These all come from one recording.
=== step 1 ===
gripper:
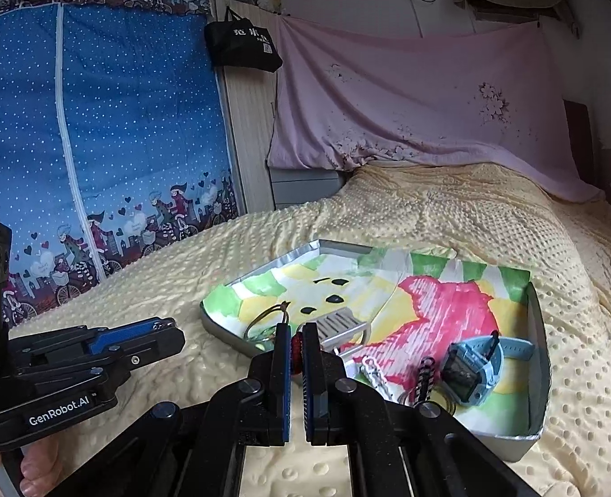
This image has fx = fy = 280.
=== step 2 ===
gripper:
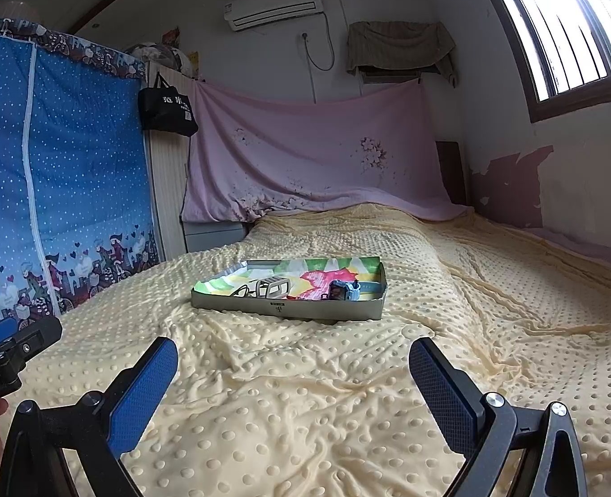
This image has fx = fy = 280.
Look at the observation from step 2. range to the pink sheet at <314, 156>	1818 millimeters.
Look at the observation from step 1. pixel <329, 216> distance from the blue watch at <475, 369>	583 millimeters.
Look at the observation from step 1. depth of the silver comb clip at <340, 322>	220 millimeters.
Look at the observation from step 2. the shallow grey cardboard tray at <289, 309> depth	431 millimeters.
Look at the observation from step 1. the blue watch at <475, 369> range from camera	160 millimeters.
